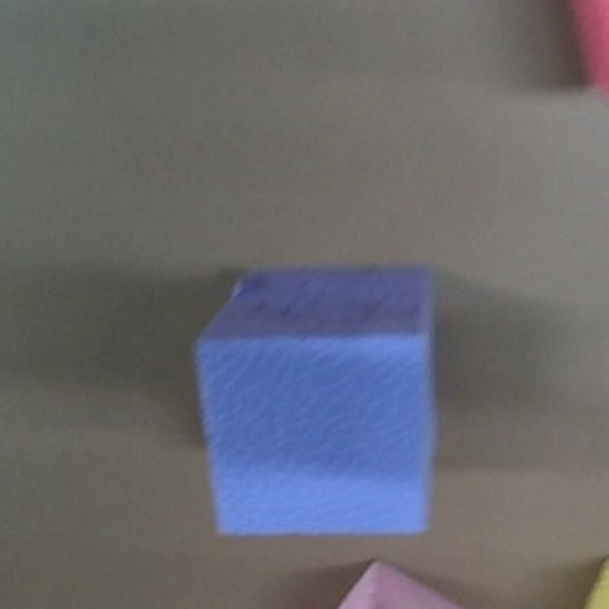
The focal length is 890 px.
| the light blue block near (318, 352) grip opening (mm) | 60 |
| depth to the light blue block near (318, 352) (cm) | 22.7 |
